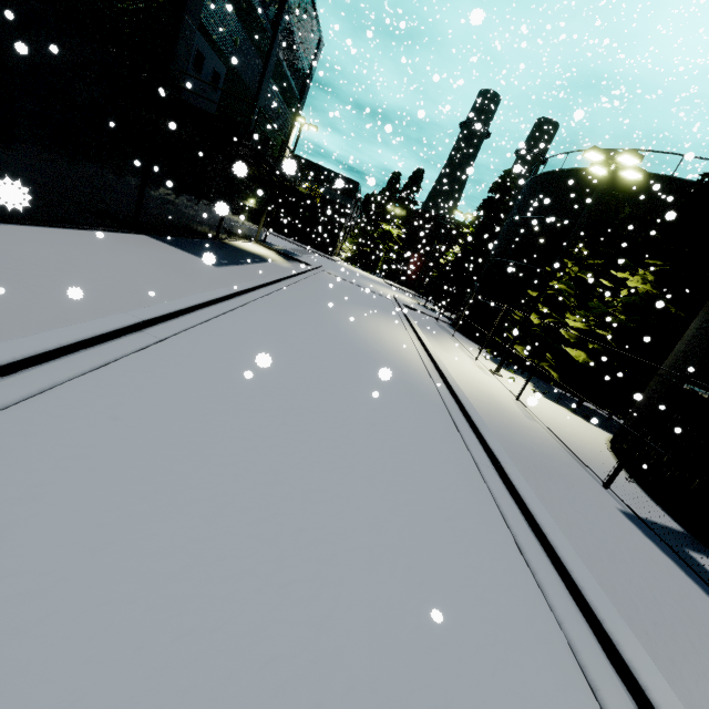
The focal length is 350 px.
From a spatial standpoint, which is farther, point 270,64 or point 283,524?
point 270,64

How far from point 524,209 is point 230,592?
28.3 metres

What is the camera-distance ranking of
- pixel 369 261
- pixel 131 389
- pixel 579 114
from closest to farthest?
pixel 131 389
pixel 579 114
pixel 369 261

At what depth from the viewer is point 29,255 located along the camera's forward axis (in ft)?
25.1

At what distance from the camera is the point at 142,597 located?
265 centimetres

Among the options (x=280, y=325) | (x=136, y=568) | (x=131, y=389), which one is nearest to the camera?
(x=136, y=568)

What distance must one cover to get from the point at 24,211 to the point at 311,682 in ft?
41.3

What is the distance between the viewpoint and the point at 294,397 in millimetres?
6668

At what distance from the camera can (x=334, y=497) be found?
450 centimetres

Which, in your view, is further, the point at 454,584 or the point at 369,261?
the point at 369,261

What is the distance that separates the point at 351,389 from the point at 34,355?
5.50 metres

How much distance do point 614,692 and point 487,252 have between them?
188ft

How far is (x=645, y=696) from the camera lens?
335cm

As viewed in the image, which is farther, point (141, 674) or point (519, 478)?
point (519, 478)

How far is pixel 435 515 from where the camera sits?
5.02 m

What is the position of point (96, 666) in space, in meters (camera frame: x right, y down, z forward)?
(-1.60, 1.94, 2.21)

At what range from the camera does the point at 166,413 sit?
4.74 m

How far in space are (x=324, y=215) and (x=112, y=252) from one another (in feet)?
146

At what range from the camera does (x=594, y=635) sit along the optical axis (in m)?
4.02

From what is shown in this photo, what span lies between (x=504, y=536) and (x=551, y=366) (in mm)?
15491

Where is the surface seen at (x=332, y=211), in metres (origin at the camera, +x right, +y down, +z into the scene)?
(-3.12, -20.74, 51.25)

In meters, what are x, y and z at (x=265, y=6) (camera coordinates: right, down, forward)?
(-4.30, -16.82, 17.11)

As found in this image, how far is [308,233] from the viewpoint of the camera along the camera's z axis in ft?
171
